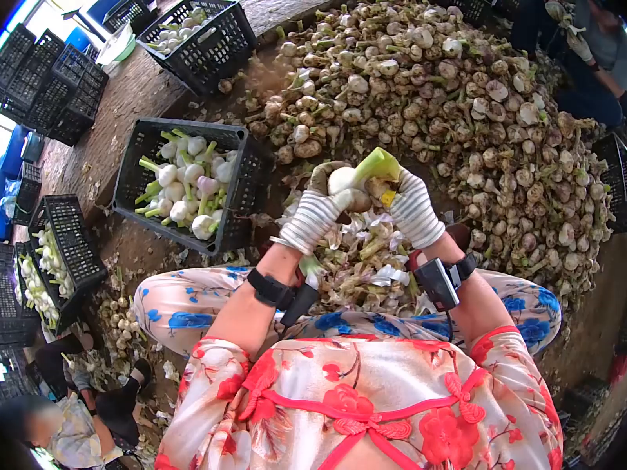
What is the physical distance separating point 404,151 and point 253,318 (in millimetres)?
610

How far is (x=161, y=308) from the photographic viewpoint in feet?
1.014

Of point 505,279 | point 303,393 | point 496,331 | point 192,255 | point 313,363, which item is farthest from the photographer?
point 192,255

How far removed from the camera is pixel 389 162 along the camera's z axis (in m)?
0.278

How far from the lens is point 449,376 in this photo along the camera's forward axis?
0.180 m

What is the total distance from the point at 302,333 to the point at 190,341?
185mm

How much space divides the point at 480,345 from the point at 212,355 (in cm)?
35.2

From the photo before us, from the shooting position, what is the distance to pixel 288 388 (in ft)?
0.626

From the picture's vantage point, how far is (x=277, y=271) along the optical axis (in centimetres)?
31.6

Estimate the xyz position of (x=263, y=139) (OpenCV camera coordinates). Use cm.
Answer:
(-15.9, -30.1, 70.9)

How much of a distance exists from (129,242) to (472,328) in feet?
3.515

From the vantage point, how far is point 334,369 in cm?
20.9

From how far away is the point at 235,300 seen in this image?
0.995ft

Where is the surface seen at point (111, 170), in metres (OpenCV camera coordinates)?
(-0.824, -0.252, 0.698)

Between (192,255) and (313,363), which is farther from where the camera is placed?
(192,255)

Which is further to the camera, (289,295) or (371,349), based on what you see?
(289,295)

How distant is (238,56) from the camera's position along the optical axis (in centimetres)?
62.2

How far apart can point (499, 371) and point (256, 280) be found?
330 millimetres

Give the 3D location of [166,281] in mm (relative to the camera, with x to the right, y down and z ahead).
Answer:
(-245, 80, 345)

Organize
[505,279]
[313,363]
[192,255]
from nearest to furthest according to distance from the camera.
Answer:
[313,363]
[505,279]
[192,255]

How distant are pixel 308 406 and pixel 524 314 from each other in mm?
383

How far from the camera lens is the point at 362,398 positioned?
0.184 meters
